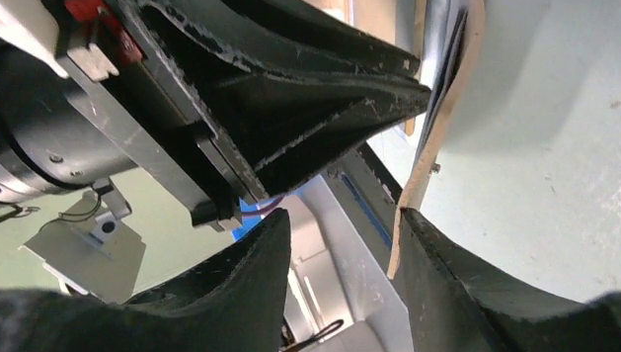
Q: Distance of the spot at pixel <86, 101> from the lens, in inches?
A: Approx. 4.2 in.
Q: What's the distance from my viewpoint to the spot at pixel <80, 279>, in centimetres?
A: Approx. 75.2 cm.
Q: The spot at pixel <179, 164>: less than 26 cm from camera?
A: Yes.
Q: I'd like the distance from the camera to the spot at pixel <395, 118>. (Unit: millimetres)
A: Approx. 173 mm.
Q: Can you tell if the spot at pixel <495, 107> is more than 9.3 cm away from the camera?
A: Yes.
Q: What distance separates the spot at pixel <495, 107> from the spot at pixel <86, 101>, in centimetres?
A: Approx. 14.0 cm.
